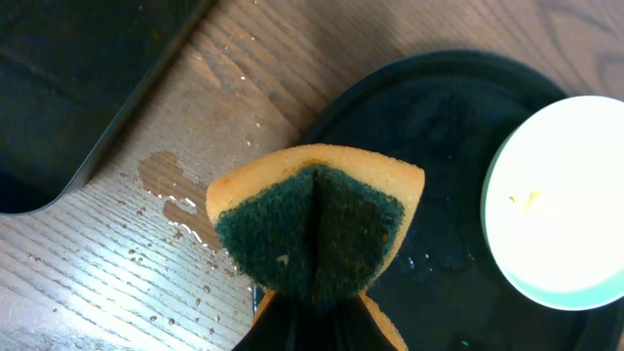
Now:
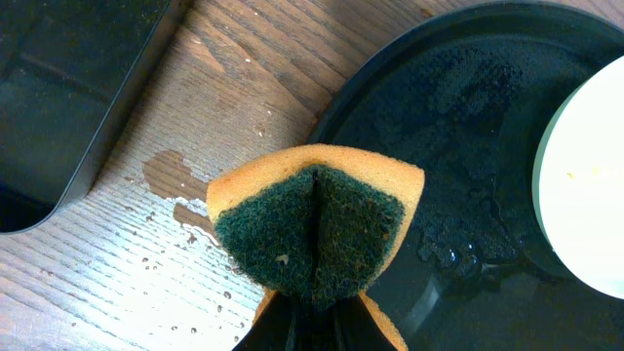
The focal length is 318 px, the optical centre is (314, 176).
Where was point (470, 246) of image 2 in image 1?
[427, 256]
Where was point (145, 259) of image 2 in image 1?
[132, 251]
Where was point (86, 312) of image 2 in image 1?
[68, 299]
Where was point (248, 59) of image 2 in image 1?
[243, 77]
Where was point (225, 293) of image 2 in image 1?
[205, 287]
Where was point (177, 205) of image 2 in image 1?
[167, 202]
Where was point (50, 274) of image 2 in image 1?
[37, 260]
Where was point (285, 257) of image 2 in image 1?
moved
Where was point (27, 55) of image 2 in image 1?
[41, 55]
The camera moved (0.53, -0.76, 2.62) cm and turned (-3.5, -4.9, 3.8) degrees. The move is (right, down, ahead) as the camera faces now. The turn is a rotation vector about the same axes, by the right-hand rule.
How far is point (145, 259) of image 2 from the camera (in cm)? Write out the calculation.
Same point in image 1: (132, 251)
Lens distortion: small
With the camera's turn undone = (132, 251) rotated by (3.5, 4.9, -3.8) degrees = (173, 238)
Shift in x = 173 - 145 = 28 px
Pixels from centre = 173 - 314 = -141 px
Depth = (focal length · move right - pixels from centre · move ahead) / shift = (318 · 0.53 - (-141) · 2.62) / 28 = (168.54 - (-369.42)) / 28 = 537.96 / 28 = 19.2 cm
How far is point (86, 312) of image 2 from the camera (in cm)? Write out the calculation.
Same point in image 1: (68, 299)
Lens distortion: small
With the camera's turn undone = (68, 299) rotated by (3.5, 4.9, -3.8) degrees = (121, 285)
Shift in x = 121 - 86 = 35 px
Pixels from centre = 121 - 314 = -193 px
Depth = (focal length · move right - pixels from centre · move ahead) / shift = (318 · 0.53 - (-193) · 2.62) / 35 = (168.54 - (-505.66)) / 35 = 674.2 / 35 = 19.3 cm
